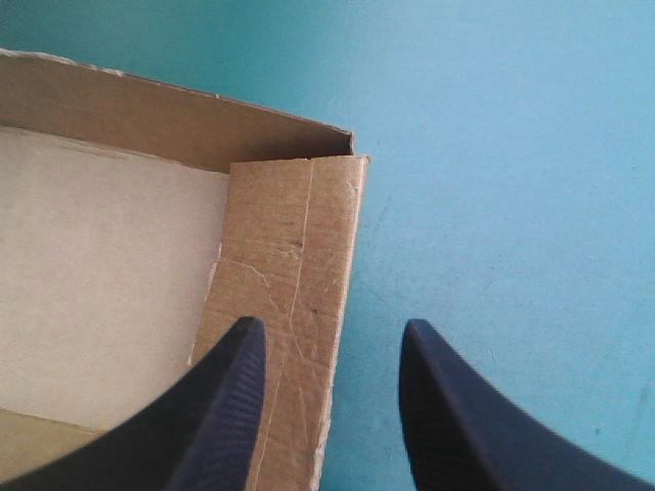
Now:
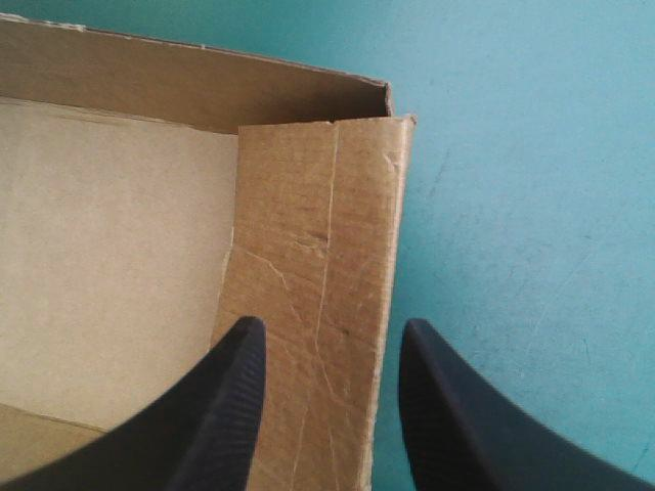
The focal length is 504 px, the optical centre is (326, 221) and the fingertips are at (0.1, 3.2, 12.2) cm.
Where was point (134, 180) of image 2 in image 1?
[127, 205]
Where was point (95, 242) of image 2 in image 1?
[87, 258]
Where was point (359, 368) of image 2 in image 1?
[324, 335]
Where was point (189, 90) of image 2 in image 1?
[192, 131]
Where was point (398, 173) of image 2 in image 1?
[357, 194]
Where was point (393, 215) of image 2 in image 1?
[353, 223]
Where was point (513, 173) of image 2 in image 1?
[438, 216]
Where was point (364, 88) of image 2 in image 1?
[334, 135]
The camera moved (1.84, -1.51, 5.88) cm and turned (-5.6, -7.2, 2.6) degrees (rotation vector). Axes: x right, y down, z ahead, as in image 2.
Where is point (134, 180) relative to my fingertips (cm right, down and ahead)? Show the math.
Same point in image 1: (127, 205)
Lens distortion: small
With the camera's turn undone = (127, 205) rotated by (5.6, 7.2, -2.6) degrees = (194, 164)
Disparity in x = 194 - 134 = 60 px
Pixels from centre = 194 - 326 = -132 px
Depth = (focal length * move right - pixels from centre * move ahead) / disparity = (504 * 1.84 - (-132) * 5.88) / 60 = (927.36 - (-776.16)) / 60 = 1703.52 / 60 = 28.4 cm
Right of the camera = (x - centre x) * depth / focal length = (134 - 326) * 28.4 / 504 = -10.8 cm
Down from the camera = (y - centre y) * depth / focal length = (180 - 221) * 28.4 / 504 = -2.3 cm
Offset = (right, down, depth) - fingertips = (-10.8, -2.3, 28.4) - (0.1, 3.2, 12.2) = (-10.9, -5.5, 16.2) cm
Between the fingers? no
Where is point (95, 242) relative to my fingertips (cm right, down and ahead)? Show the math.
Same point in image 1: (87, 258)
Lens distortion: small
With the camera's turn undone = (87, 258) rotated by (5.6, 7.2, -2.6) degrees = (162, 217)
Disparity in x = 162 - 95 = 67 px
Pixels from centre = 162 - 326 = -164 px
Depth = (focal length * move right - pixels from centre * move ahead) / disparity = (504 * 1.84 - (-164) * 5.88) / 67 = (927.36 - (-964.32)) / 67 = 1891.68 / 67 = 28.2 cm
Right of the camera = (x - centre x) * depth / focal length = (95 - 326) * 28.2 / 504 = -12.9 cm
Down from the camera = (y - centre y) * depth / focal length = (242 - 221) * 28.2 / 504 = 1.2 cm
Offset = (right, down, depth) - fingertips = (-12.9, 1.2, 28.2) - (0.1, 3.2, 12.2) = (-13.0, -2.0, 16.0) cm
Between the fingers? no
